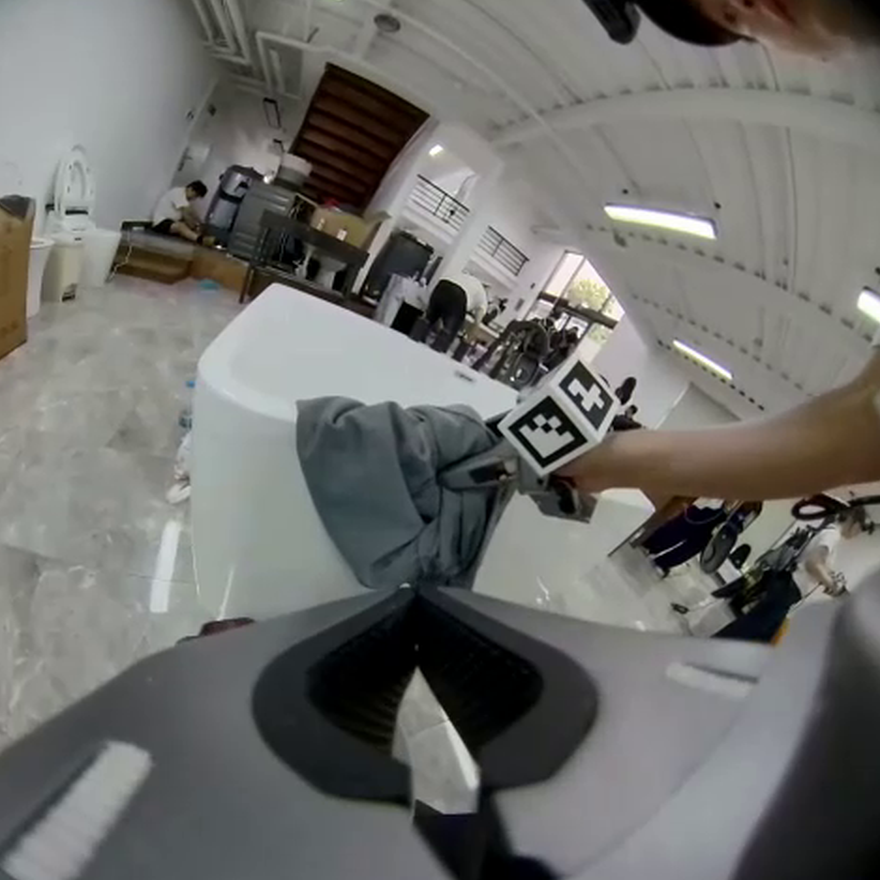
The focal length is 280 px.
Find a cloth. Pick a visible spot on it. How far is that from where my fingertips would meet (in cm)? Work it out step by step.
Where the fingertips would meet: at (425, 585), depth ~ 11.0 cm
Cloth: at (372, 464), depth ~ 28.6 cm
Forward = object depth - fingertip depth = 28.6 - 11.0 = 17.6 cm
Right of the fingertips ~ -4.3 cm
Down from the fingertips ~ -4.4 cm
Straight-line distance = sqrt(forward**2 + right**2 + down**2) = sqrt(17.6**2 + (-4.3)**2 + (-4.4)**2) = 18.6 cm
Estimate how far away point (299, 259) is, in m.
2.478
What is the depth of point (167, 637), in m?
0.418
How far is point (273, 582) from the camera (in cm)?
42.1
